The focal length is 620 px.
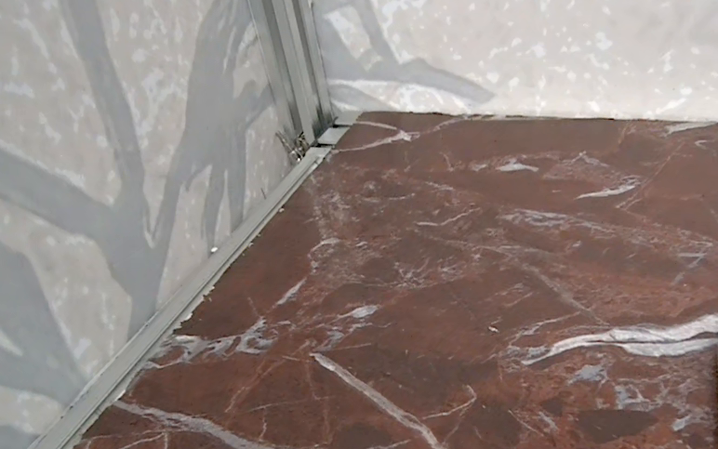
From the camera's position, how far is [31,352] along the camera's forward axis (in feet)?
1.107

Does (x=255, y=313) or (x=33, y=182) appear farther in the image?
(x=33, y=182)

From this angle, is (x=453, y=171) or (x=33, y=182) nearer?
(x=33, y=182)

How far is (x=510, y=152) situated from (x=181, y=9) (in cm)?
22.2

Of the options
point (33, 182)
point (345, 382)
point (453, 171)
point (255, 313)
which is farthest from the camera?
point (453, 171)

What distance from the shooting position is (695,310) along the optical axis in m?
0.255

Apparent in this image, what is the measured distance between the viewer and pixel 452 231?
0.336 m

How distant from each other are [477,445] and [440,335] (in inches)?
2.42

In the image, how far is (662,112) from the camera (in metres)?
0.429

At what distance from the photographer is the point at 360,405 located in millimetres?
247

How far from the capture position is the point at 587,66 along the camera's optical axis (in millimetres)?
438

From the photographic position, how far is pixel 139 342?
366mm

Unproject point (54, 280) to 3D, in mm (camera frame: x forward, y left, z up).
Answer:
(352, 162, -31)

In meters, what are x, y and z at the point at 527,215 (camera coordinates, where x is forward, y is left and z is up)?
(0.336, -0.092, 0.003)

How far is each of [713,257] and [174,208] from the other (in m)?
0.321

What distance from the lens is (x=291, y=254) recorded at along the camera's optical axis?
346 mm

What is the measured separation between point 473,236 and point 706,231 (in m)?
0.113

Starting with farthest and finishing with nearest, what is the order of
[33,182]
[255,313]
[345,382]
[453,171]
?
[453,171] > [33,182] > [255,313] > [345,382]

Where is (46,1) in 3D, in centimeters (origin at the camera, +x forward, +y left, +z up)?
(35.1, 15.3, 9.9)

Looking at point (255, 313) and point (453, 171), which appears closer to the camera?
point (255, 313)

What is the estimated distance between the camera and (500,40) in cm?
45.7

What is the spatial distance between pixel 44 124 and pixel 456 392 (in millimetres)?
249

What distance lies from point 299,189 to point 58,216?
0.133 m
